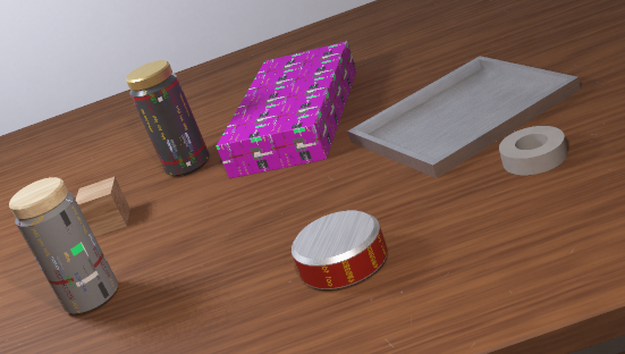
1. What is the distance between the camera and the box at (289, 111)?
Approximately 1.070 m
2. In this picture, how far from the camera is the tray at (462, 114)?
Approximately 1.017 m
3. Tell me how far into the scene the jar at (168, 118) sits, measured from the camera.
Approximately 1.082 m
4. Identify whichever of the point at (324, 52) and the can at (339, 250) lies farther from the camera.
The point at (324, 52)
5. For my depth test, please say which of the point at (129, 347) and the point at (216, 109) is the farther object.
The point at (216, 109)
